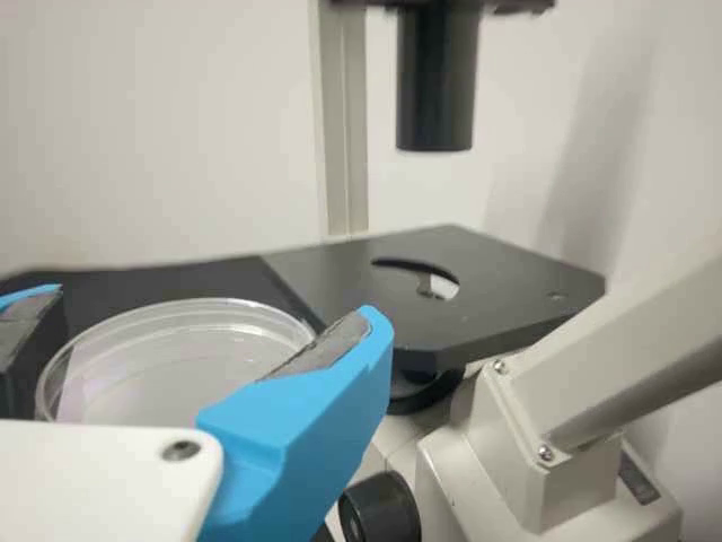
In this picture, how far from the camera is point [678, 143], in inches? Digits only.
13.2
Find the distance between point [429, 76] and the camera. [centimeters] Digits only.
27.2
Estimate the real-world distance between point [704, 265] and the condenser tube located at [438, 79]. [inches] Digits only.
6.8
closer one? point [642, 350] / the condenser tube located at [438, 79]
point [642, 350]
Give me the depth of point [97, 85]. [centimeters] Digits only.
89.1
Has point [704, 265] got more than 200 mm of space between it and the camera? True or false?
False.
